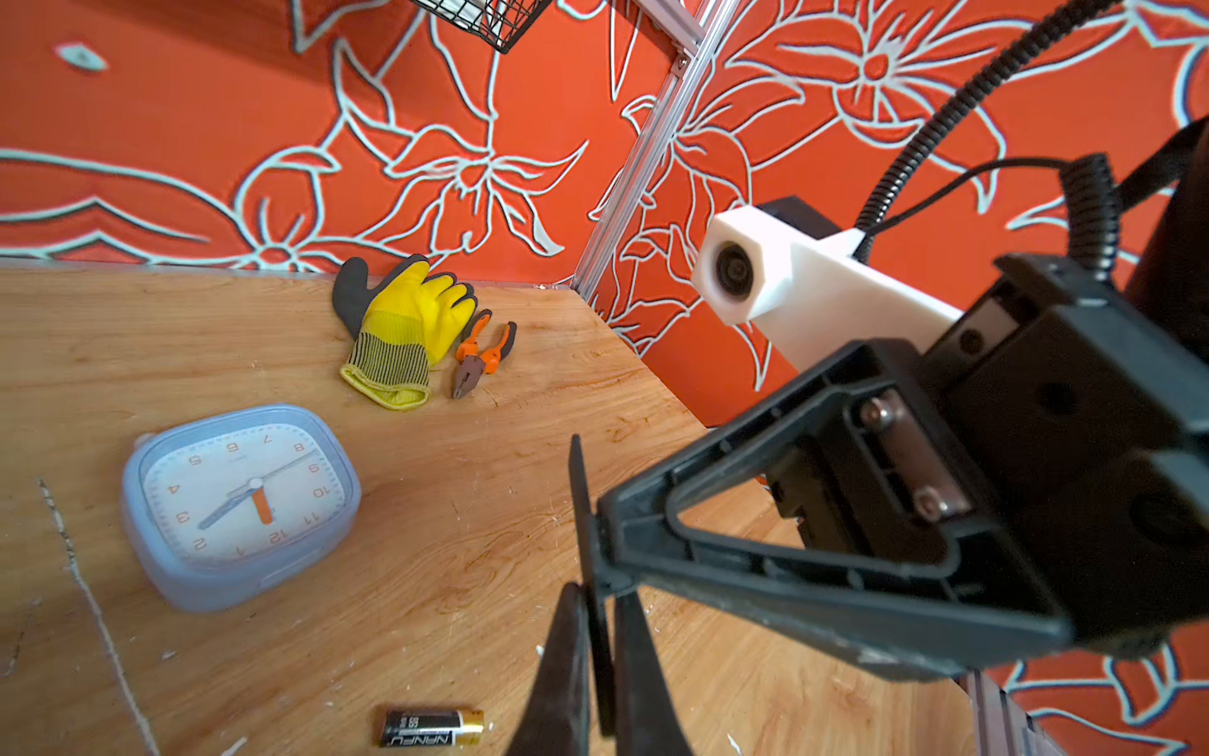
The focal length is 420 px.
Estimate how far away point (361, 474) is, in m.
0.31
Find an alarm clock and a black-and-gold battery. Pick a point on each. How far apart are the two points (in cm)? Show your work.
Alarm clock: pixel (241, 489), depth ≈ 22.7 cm
Black-and-gold battery: pixel (409, 728), depth ≈ 20.9 cm
Difference in the image plane ≈ 14.5 cm
Depth difference = 22.7 - 20.9 = 1.8 cm
Straight-line distance = √(difference in the image plane² + depth difference²) = √(14.5² + 1.8²) = 14.6 cm
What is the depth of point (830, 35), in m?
0.55
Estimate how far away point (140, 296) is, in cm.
32.4
